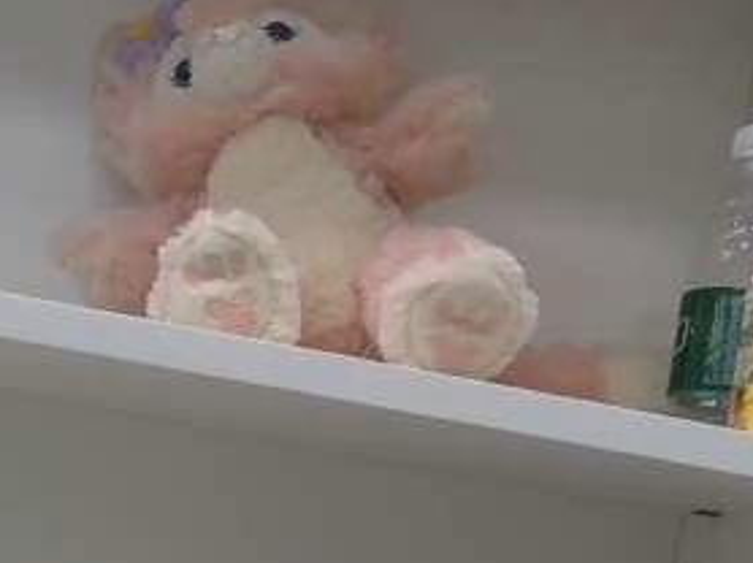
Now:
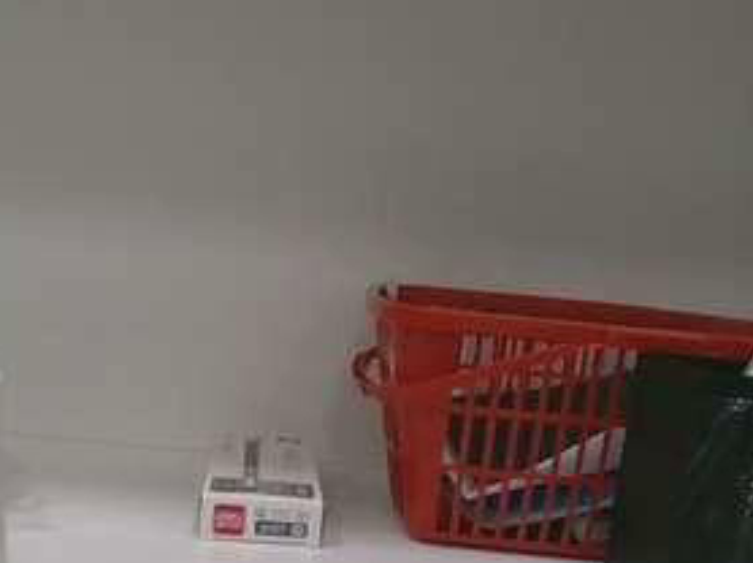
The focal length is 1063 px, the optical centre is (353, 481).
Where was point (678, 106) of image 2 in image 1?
out of view
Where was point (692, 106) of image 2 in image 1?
out of view
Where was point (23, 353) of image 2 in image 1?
out of view
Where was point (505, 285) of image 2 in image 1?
out of view
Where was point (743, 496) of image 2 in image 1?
out of view
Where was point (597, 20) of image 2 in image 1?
[460, 554]
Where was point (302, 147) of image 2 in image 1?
out of view
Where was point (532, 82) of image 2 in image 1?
out of view
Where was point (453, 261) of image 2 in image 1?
out of view
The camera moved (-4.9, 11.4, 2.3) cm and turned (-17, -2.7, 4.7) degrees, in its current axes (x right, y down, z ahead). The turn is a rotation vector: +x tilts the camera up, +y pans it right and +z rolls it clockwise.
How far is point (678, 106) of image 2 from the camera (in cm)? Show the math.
In image 1: out of view, so can't triangulate
Depth by eye: about 62.2 cm
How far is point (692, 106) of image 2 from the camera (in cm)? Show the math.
In image 1: out of view, so can't triangulate
Depth by eye: about 62.2 cm
